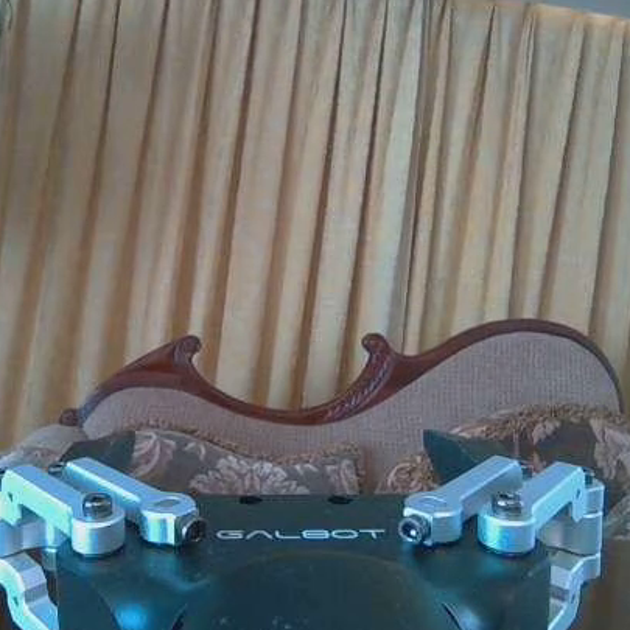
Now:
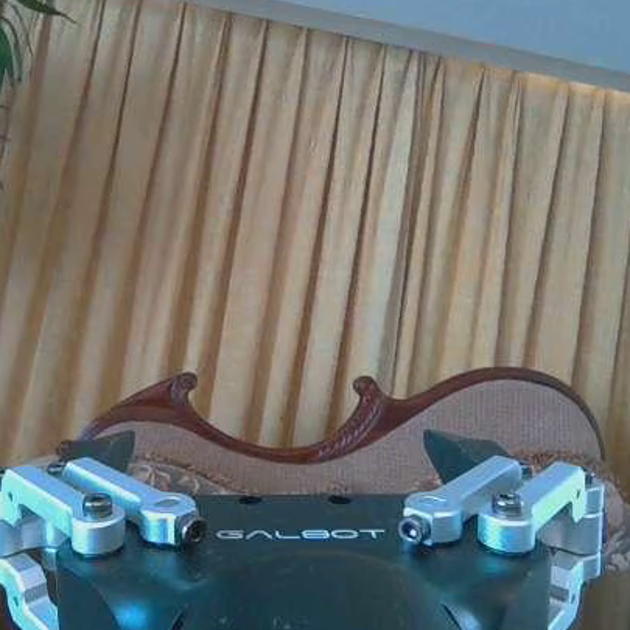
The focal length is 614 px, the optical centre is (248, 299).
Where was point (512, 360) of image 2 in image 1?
[527, 310]
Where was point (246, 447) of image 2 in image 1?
[254, 409]
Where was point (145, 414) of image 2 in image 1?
[149, 380]
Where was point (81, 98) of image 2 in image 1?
[69, 52]
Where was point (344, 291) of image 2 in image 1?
[351, 245]
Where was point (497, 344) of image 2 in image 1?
[510, 294]
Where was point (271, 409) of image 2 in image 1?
[279, 369]
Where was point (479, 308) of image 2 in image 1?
[492, 258]
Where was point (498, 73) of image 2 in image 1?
[510, 7]
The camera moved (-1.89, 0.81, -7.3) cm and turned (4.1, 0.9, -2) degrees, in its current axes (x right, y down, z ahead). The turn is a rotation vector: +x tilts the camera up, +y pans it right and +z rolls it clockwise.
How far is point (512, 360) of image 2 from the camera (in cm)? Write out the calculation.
In image 1: (527, 310)
Lens distortion: small
Without the rotation = (527, 310) rotated by (-4.1, -0.9, 2) degrees = (515, 363)
Shift in x = 515 - 512 = 3 px, too small to triangulate
Depth: about 251.3 cm
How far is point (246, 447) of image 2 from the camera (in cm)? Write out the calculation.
In image 1: (254, 409)
Lens distortion: small
Without the rotation = (254, 409) rotated by (-4.1, -0.9, 2) degrees = (240, 455)
Shift in y = 455 - 447 = 8 px, too small to triangulate
Depth: about 186.1 cm
